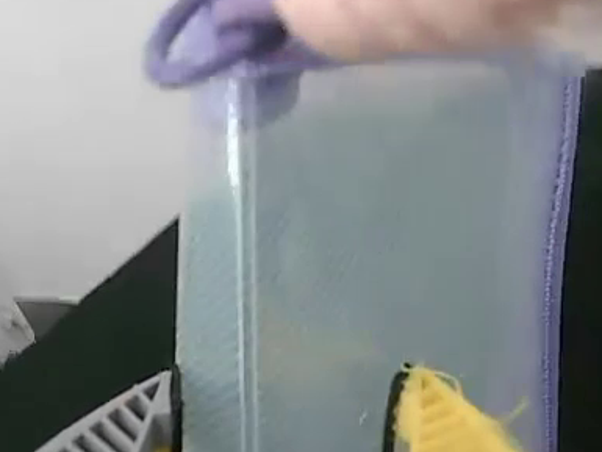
quick q: the spot at pixel (599,125) farther from cam than the spot at pixel (136,24)? (yes/no)
no
quick q: the spot at pixel (598,150) farther from cam than the spot at pixel (601,240)? (yes/no)
yes
Give me the direct distance from the spot at pixel (155,301) to the spot at pixel (601,240). A rough figure will do. Answer in a sentence.
The straight-line distance between the spot at pixel (155,301) and the spot at pixel (601,240) is 11 inches.
